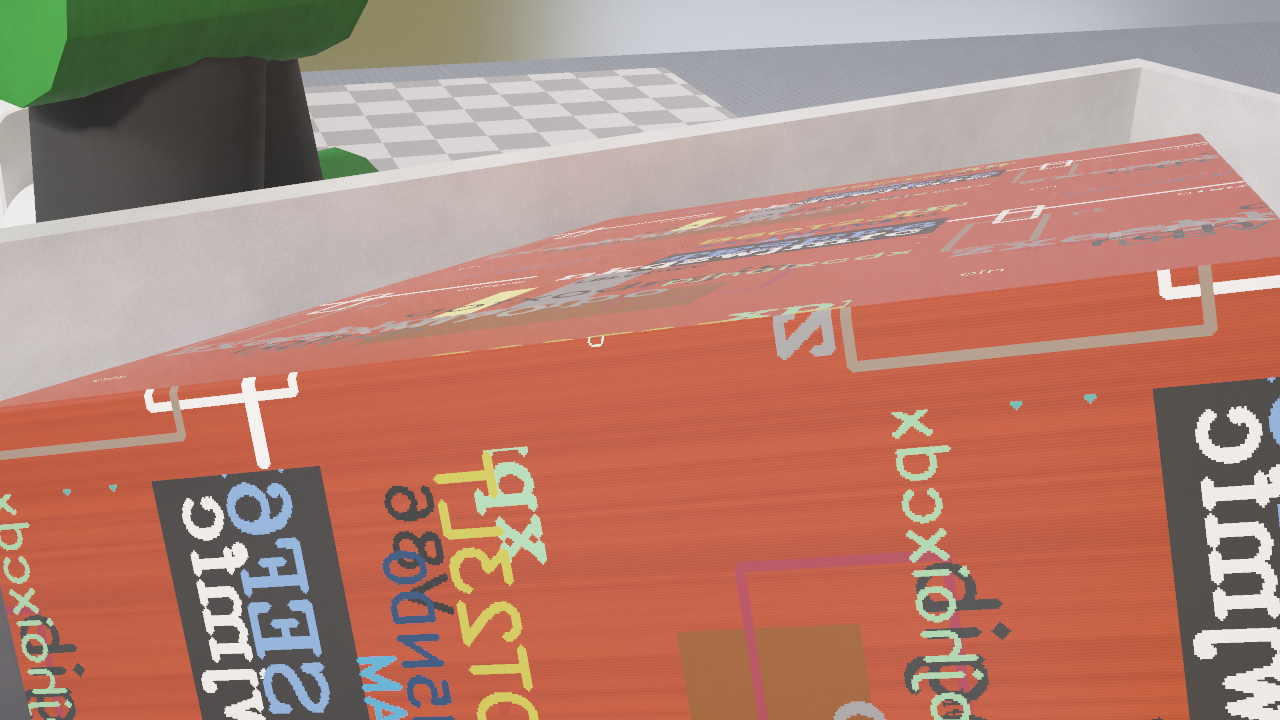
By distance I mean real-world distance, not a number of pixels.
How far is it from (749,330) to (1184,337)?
5.2cm

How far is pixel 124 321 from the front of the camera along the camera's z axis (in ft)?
1.446

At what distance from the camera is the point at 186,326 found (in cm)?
45.2

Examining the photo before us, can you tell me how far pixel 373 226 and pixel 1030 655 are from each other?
1.076ft

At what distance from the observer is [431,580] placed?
0.693 ft

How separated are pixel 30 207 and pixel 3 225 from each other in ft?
0.049

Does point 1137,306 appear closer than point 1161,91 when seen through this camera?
Yes

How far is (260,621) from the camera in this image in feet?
0.727

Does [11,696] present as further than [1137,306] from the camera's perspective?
Yes

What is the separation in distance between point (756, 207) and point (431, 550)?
0.251 m

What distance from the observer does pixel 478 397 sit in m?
0.203

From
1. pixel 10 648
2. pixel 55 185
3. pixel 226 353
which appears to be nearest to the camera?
pixel 226 353

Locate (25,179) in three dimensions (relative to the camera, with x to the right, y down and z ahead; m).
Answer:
(-0.288, -0.085, 0.692)

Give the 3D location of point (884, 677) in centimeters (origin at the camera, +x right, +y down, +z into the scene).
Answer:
(3.2, 4.1, 19.2)

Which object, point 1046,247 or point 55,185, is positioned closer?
point 1046,247

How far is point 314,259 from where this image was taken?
0.467 meters

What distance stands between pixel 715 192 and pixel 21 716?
294mm

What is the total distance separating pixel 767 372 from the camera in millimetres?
190

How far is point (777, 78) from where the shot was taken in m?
4.755

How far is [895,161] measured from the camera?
0.589 meters

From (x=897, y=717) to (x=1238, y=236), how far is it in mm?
77

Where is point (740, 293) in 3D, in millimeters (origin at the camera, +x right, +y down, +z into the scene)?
(15, -10, 220)

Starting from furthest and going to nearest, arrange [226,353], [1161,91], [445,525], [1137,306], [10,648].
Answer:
[1161,91]
[10,648]
[226,353]
[445,525]
[1137,306]
